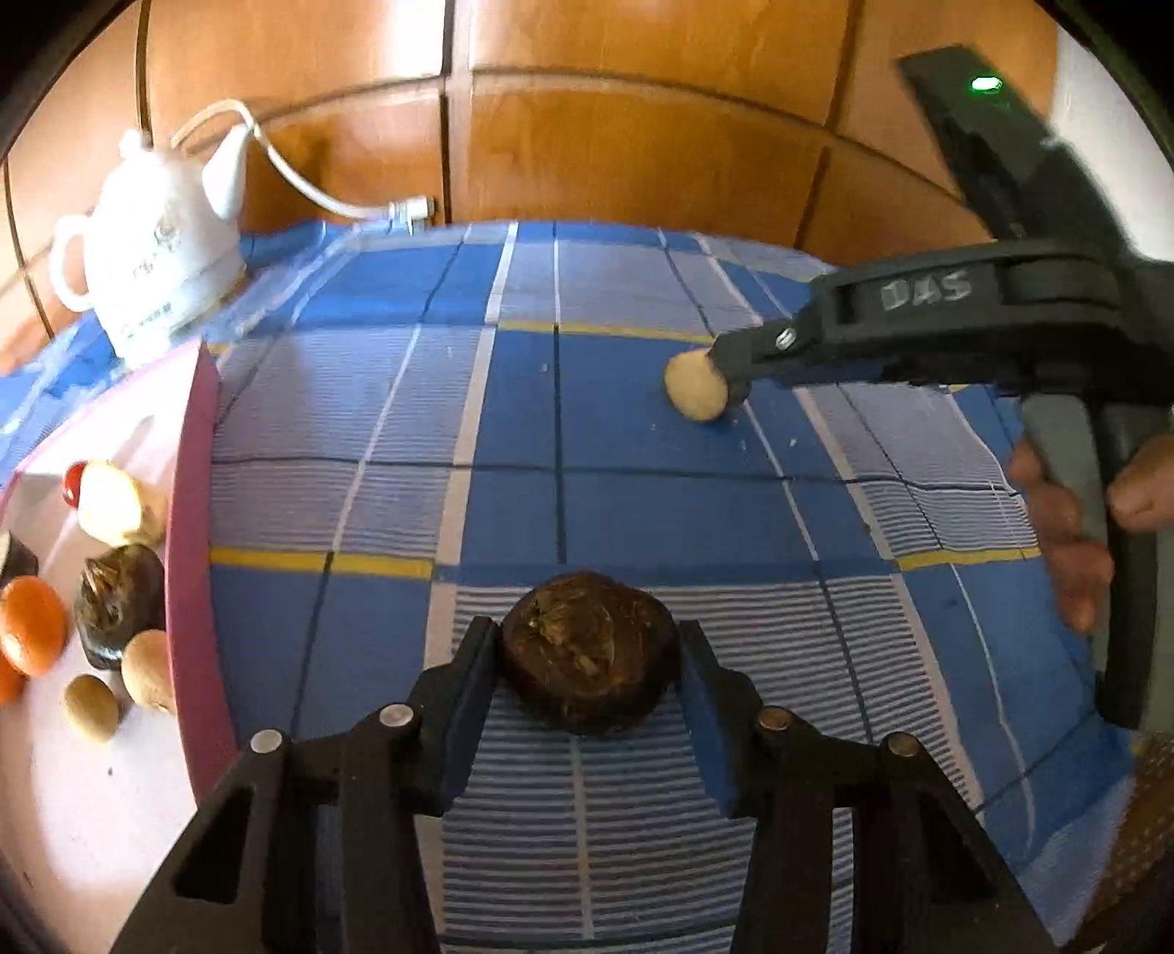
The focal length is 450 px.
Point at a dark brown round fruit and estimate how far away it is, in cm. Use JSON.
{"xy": [588, 647], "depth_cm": 10.3}
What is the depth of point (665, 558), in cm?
15.1
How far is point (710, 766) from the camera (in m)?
0.074
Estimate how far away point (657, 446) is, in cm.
18.7
